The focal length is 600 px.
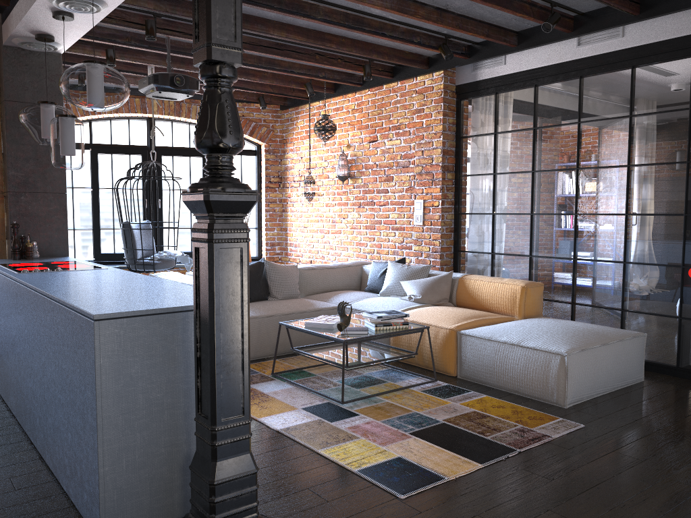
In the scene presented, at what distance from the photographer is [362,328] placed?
155 inches

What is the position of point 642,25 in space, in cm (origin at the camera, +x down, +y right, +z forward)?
(-176, 221, 445)

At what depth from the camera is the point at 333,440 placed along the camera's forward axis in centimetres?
313

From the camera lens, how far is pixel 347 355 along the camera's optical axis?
12.4 feet

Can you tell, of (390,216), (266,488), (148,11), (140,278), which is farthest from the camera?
(390,216)

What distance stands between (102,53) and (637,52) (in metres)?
4.52

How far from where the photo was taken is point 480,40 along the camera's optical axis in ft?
17.5

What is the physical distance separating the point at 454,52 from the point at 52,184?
355 cm

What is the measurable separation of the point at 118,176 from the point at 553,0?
42.4 metres

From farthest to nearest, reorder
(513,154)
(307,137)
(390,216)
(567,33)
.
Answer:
(307,137) > (390,216) > (513,154) > (567,33)

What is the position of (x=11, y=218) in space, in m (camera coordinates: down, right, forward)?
(-0.34, -2.51, 4.49)

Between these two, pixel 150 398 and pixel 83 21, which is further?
pixel 83 21

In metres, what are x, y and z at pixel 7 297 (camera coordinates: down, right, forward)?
(0.20, -1.96, 3.47)

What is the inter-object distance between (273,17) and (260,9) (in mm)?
586

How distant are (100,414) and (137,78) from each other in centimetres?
546

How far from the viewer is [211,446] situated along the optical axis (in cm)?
202

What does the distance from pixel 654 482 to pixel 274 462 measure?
1.73 m

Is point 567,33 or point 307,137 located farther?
point 307,137

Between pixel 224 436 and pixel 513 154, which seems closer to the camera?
pixel 224 436

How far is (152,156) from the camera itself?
7808mm

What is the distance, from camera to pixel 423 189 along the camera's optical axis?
240 inches

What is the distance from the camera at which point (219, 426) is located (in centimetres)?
202

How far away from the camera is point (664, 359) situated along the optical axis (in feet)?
14.7
